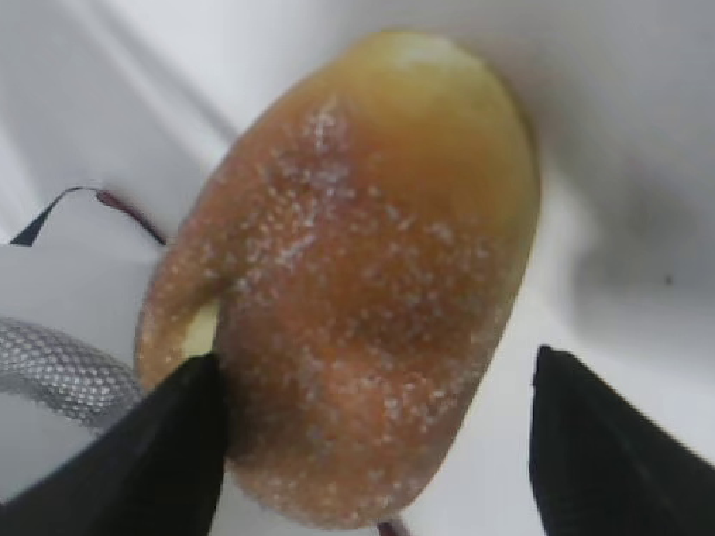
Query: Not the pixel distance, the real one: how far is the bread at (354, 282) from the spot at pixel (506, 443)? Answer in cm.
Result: ~10.2 cm
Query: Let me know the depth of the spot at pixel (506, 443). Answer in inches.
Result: ~7.2 in
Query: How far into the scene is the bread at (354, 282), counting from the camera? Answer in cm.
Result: ~10.2 cm
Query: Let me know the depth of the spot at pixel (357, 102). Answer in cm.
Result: ~10.2 cm
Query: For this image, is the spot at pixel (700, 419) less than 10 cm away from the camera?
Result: no
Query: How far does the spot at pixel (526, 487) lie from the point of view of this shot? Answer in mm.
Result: ~189 mm
